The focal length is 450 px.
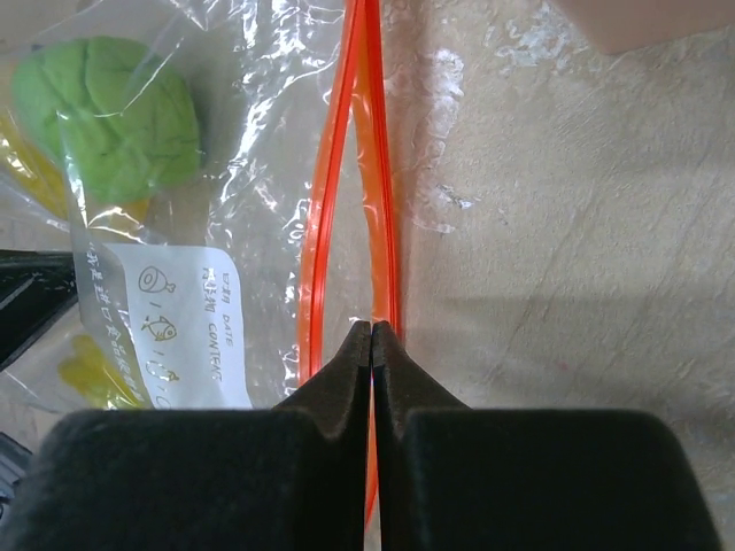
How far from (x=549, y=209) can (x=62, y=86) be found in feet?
0.596

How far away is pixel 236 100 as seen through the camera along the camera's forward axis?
0.642 feet

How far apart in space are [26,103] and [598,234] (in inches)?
8.36

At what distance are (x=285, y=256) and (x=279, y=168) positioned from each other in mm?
38

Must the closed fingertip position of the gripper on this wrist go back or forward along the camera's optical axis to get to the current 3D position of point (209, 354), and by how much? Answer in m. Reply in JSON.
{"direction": "forward", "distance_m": 0.032}

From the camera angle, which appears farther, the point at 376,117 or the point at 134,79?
the point at 134,79

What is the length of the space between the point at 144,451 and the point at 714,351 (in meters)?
0.136

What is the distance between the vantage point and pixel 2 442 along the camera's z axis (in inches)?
23.32

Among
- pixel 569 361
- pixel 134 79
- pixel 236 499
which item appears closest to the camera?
pixel 236 499

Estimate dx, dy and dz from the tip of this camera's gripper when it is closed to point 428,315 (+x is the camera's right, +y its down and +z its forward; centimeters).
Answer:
(2.1, -0.4, 1.7)

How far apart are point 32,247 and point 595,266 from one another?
43.9cm

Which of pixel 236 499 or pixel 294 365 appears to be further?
pixel 294 365

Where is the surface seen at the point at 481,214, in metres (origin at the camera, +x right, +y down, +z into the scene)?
(0.035, -0.022, 0.147)

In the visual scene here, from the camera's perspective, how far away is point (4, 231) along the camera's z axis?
416mm

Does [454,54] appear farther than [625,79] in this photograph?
Yes

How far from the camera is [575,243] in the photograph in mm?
132

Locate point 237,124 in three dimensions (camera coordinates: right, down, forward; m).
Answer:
(-0.061, -0.069, 0.198)

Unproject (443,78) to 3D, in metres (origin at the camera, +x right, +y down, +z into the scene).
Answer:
(0.022, -0.065, 0.144)

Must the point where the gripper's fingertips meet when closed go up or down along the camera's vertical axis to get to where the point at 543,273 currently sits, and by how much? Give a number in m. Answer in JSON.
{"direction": "up", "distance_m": 0.018}

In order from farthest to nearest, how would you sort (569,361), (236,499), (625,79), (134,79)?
(134,79)
(569,361)
(625,79)
(236,499)

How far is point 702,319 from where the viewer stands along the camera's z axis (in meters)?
0.117

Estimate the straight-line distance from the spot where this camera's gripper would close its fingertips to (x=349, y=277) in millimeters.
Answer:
40

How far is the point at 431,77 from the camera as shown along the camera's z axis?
147 mm

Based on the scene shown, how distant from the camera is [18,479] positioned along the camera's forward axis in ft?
1.916

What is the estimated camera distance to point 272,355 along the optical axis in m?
0.212

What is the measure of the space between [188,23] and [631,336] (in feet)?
0.724

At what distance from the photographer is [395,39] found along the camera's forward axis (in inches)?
5.94
